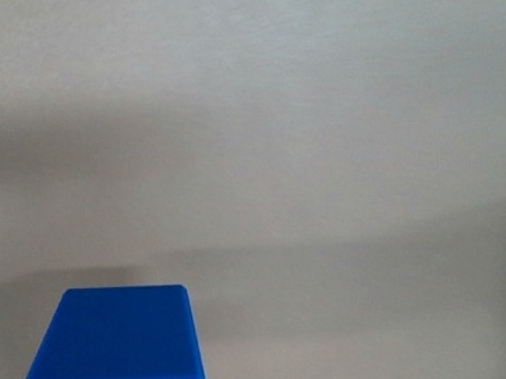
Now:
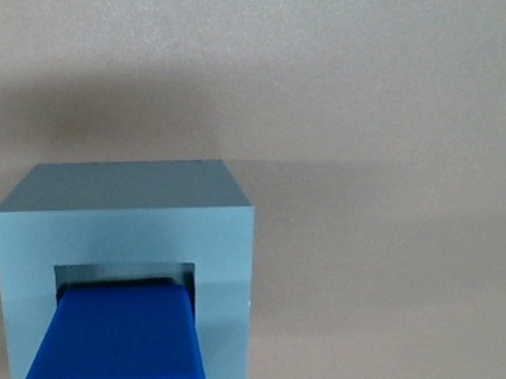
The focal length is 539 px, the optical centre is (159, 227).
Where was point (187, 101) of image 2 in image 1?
out of view
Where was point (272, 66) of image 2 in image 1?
out of view
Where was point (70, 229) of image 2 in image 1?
out of view
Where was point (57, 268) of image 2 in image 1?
out of view
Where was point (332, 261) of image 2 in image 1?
out of view
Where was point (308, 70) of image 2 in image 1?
out of view
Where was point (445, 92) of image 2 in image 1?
out of view
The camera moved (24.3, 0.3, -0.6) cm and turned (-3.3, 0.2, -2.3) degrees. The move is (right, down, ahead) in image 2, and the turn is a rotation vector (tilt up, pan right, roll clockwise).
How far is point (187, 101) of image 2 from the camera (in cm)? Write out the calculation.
Same point in image 1: out of view, so can't triangulate
Estimated depth ~ 25.1 cm
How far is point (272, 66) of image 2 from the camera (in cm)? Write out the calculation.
Same point in image 1: out of view, so can't triangulate
Estimated depth ~ 24.7 cm
